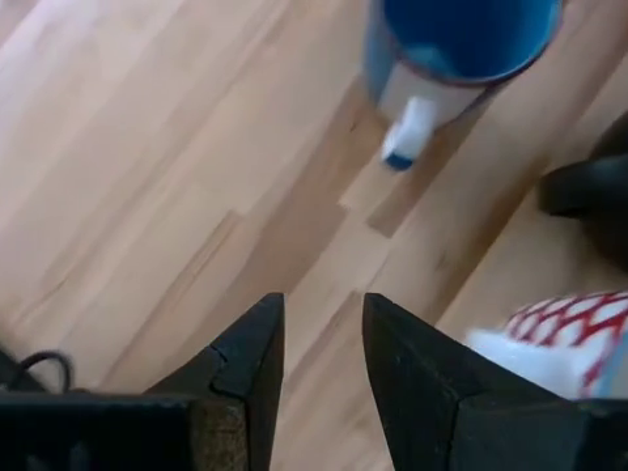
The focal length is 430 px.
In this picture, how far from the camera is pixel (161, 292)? 28.5 cm
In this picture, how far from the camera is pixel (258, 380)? 6.3 cm
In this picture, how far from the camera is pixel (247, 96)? 30.0 cm
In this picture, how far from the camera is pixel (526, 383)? 6.4 cm
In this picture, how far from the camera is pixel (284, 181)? 29.5 cm
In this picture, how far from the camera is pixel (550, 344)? 17.4 cm
